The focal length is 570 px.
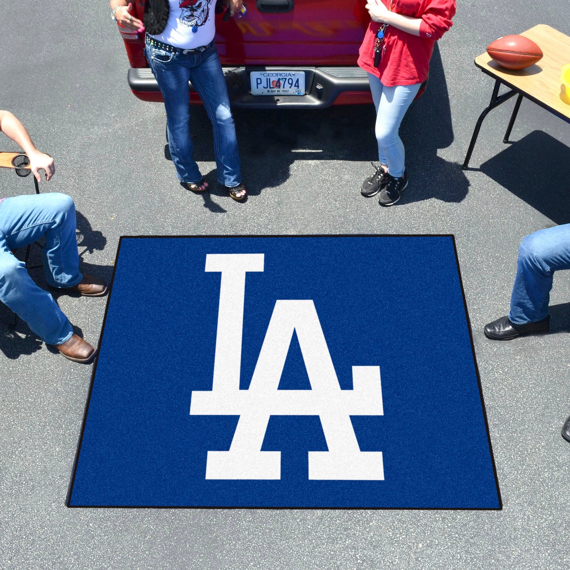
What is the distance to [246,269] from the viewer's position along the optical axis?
3.57m

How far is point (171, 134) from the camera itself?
11.9 feet

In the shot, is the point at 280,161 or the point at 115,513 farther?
the point at 280,161

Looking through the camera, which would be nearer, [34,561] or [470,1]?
[34,561]

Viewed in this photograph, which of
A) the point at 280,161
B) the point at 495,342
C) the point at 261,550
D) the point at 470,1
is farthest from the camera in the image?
the point at 470,1

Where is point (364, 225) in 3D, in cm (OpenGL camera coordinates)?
(53, 39, -379)

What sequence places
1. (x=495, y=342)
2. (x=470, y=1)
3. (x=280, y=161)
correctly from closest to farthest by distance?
(x=495, y=342) → (x=280, y=161) → (x=470, y=1)

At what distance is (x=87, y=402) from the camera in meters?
3.13

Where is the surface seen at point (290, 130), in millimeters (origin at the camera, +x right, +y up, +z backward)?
(41, 1159, -4309)

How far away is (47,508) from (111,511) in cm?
32

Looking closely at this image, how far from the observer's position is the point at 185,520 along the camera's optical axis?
2.78 metres

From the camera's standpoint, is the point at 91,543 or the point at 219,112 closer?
the point at 91,543

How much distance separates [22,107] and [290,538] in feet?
12.6

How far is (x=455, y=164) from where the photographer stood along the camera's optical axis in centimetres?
411

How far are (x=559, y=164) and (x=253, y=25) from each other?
92.9 inches

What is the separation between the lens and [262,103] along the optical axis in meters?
3.72

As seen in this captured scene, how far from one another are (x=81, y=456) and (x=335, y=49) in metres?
2.82

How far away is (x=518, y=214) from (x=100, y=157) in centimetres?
299

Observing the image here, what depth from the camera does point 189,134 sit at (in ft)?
12.4

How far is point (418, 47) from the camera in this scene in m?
3.07

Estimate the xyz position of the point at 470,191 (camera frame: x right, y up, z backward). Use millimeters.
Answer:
(1284, 649, -3965)

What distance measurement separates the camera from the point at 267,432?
301cm

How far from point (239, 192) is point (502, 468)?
2.31 metres
